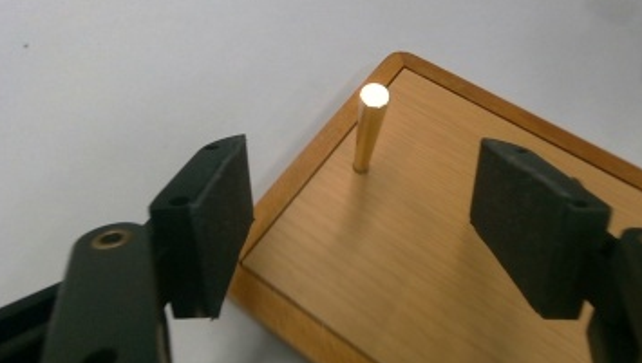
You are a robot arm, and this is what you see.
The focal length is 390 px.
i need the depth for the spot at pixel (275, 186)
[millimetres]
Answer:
135
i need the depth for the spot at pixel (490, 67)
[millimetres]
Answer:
203
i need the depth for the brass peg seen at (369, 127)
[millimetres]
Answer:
112
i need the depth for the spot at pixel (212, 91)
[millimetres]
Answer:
183
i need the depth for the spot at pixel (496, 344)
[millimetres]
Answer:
110
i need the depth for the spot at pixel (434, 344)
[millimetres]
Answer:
110
